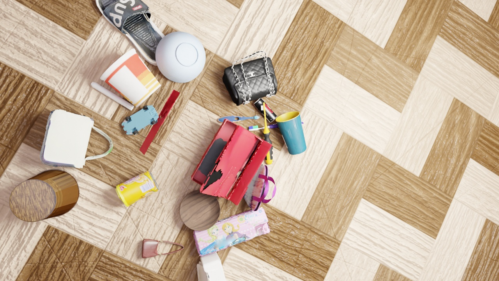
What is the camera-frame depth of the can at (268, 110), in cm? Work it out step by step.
Edges: (256, 100), (274, 120)
True span across the view ≈ 8.6 cm
Span in the image = √((274 − 256)² + (120 − 100)²) = 27 px
Focal length ≈ 360 px
Distance = focal length × true span / span in the image = 360 × 8.6 / 27 = 114.7 cm
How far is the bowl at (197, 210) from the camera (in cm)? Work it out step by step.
Edges: (179, 210), (220, 210)
True span across the view ≈ 12.2 cm
Span in the image = 220 − 179 = 41 px
Distance = focal length × true span / span in the image = 360 × 12.2 / 41 = 107.1 cm
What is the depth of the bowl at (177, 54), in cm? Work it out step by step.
Edges: (180, 31), (180, 83)
True span across the view ≈ 14.9 cm
Span in the image = 83 − 31 = 52 px
Distance = focal length × true span / span in the image = 360 × 14.9 / 52 = 103.2 cm
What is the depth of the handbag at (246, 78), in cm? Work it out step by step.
Edges: (226, 88), (274, 68)
True span across the view ≈ 15.5 cm
Span in the image = √((274 − 226)² + (88 − 68)²) = 52 px
Distance = focal length × true span / span in the image = 360 × 15.5 / 52 = 107.3 cm
